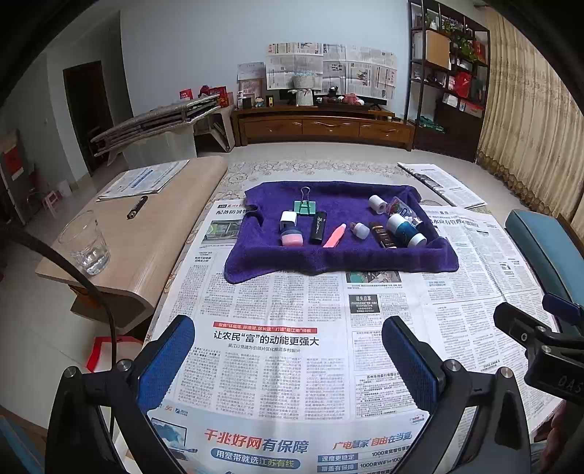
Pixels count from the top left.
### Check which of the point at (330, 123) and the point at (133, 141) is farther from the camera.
The point at (330, 123)

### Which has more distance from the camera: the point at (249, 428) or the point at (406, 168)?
The point at (406, 168)

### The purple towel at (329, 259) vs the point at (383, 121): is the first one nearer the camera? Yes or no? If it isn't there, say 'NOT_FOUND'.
Yes

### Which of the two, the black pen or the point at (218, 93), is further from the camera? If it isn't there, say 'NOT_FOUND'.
The point at (218, 93)

